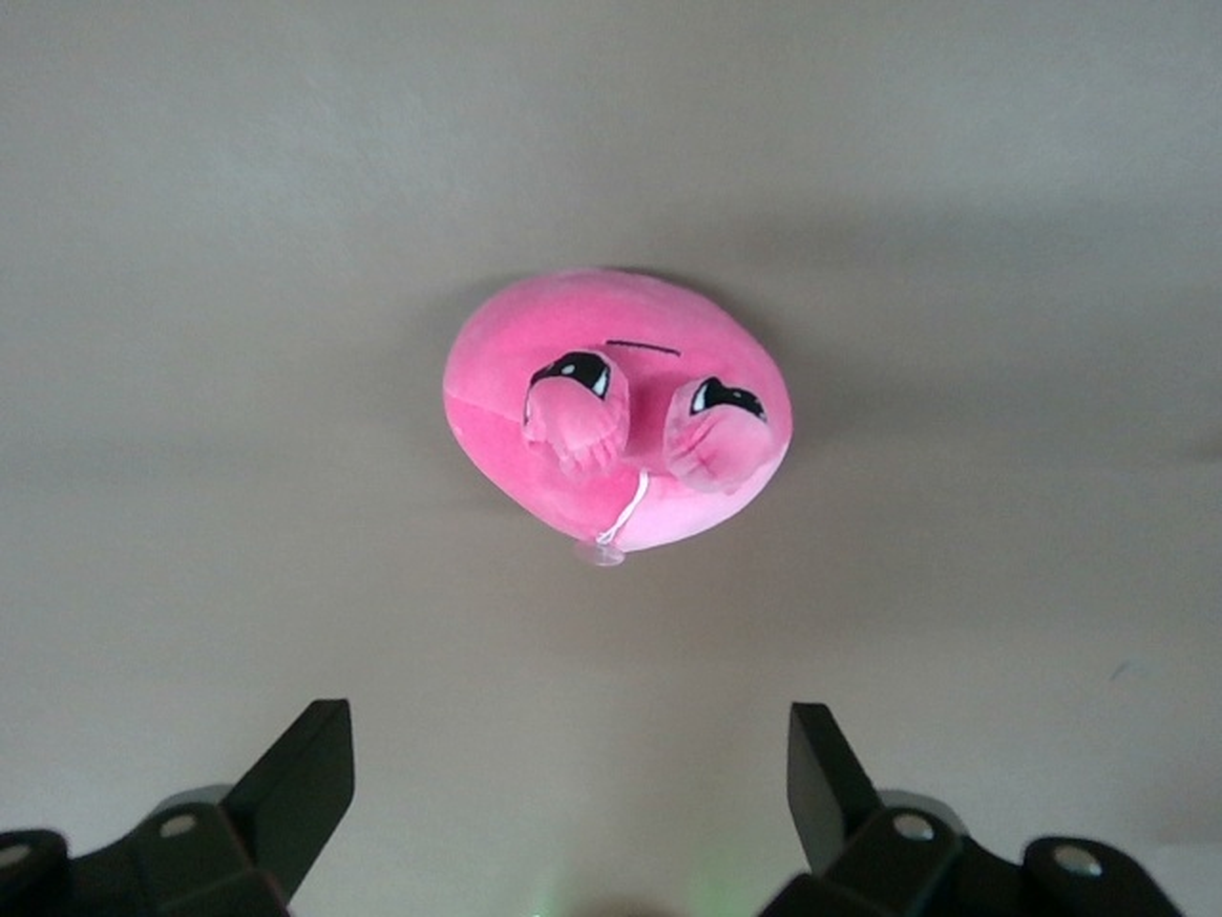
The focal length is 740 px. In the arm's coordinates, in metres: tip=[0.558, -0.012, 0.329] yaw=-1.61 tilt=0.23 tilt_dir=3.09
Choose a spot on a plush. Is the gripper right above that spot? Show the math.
Plush: at (608, 396)
Going straight down, the gripper lands at: (602, 401)
Error right in the picture ≈ 0.007 m
Error up in the picture ≈ 0.044 m
Picture right, in the arm's axes = (cos(yaw), sin(yaw)) = (cos(-1.61), sin(-1.61)) = (-0.039, -0.999)
Picture up, in the arm's axes = (-sin(yaw), cos(yaw)) = (0.999, -0.039)
Move = error right × picture right + error up × picture up = 0.007 × (-0.039, -0.999) + 0.044 × (0.999, -0.039) = (0.044, -0.009) m
Target = tip + move = (0.558, -0.012) + (0.044, -0.009) = (0.602, -0.021) m
Distance to move = √(0.044² + (-0.009)²) = 0.045 m
Lined up (within 0.02 m)? 0.045 ≥ 0.02, so no
